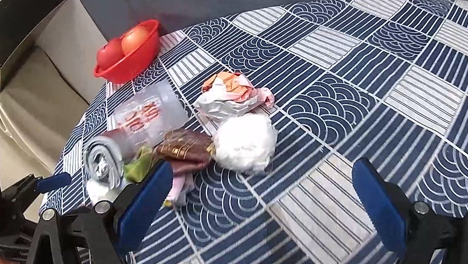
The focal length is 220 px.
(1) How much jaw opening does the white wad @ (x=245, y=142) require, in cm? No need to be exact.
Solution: ~6 cm.
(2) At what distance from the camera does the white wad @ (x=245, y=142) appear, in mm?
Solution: ~199 mm.
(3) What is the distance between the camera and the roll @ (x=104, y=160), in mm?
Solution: ~197 mm.
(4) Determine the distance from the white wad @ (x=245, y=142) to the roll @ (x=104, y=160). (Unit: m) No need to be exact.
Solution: ~0.16 m.
